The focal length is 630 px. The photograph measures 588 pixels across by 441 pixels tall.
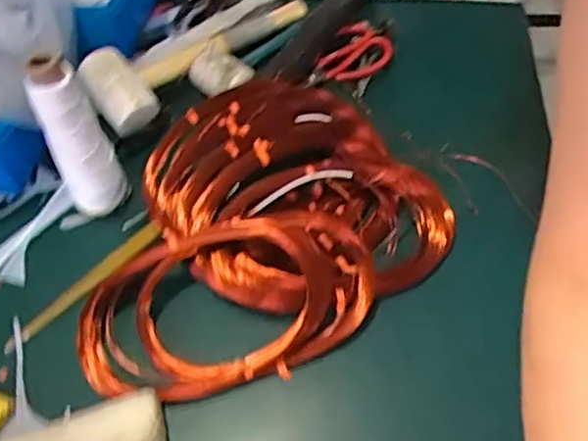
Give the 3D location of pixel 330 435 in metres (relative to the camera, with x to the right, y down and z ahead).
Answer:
(0.030, 0.172, 0.510)

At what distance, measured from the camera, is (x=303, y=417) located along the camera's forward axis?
1.674ft

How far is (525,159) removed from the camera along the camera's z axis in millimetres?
685

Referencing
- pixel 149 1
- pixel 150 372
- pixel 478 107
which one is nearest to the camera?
pixel 150 372

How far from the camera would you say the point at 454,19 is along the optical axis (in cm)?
77.7

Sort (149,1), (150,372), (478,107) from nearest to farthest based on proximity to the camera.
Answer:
(150,372), (478,107), (149,1)

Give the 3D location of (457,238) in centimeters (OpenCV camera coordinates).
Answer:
(14.5, 1.6, 55.9)

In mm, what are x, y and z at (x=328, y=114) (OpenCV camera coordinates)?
(36, -109, 647)

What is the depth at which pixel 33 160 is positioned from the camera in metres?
0.633

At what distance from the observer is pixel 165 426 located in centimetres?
47.8

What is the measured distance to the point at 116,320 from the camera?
54.8 cm

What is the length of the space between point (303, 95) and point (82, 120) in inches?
8.99

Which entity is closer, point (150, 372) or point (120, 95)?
point (150, 372)

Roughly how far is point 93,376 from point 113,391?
20 mm

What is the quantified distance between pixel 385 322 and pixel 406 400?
0.065m

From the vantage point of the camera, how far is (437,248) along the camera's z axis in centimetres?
55.5

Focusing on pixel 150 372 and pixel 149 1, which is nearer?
pixel 150 372

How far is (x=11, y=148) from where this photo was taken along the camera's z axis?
605 millimetres

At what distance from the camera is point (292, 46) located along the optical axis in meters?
0.703

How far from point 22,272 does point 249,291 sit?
0.698ft

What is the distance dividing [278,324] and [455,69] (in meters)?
0.398

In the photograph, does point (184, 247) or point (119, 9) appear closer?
point (184, 247)

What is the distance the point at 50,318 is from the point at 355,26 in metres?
0.479
